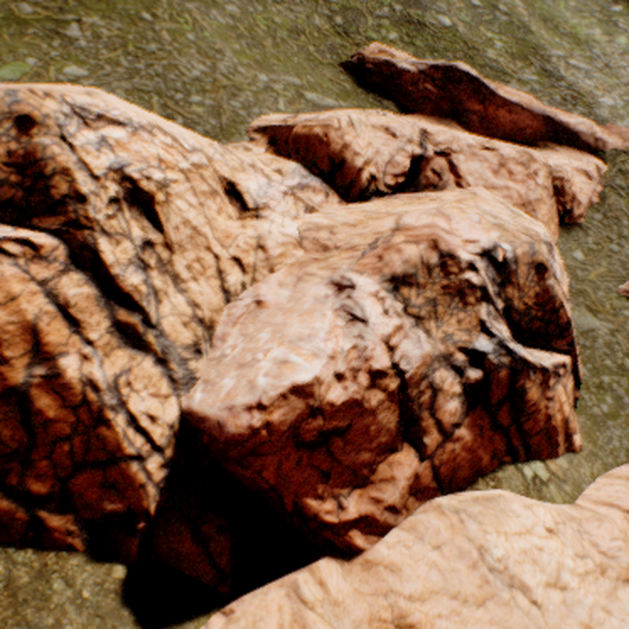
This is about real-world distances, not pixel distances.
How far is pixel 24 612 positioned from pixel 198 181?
13.1 metres

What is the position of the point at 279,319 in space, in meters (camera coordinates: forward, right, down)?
(17.87, -1.06, 0.15)

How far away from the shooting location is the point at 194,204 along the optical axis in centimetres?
1873

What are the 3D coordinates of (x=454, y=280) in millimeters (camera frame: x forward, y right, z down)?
(17620, 4745, -1145)

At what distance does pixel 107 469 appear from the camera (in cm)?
1503

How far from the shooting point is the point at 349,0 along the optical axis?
38.5 metres

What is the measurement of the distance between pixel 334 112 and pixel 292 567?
23.1 meters

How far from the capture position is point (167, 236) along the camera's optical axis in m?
17.7

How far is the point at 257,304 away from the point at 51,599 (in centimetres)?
977

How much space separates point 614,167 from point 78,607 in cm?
3624

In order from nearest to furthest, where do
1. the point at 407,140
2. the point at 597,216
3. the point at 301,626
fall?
1. the point at 301,626
2. the point at 407,140
3. the point at 597,216

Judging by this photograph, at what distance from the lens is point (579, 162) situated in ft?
103

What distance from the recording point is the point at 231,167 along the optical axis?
22.2 meters

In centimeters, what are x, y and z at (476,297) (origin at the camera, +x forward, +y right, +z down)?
(1748, 546, -58)

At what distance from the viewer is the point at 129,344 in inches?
633

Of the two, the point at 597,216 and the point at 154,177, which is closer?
the point at 154,177

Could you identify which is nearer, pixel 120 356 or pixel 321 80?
pixel 120 356

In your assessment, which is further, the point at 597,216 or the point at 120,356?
the point at 597,216

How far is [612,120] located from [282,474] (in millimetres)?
36911

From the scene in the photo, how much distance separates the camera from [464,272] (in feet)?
58.2

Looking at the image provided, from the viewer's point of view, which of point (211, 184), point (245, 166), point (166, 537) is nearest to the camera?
point (166, 537)

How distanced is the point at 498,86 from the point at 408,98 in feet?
22.9

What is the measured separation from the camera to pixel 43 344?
1468 centimetres
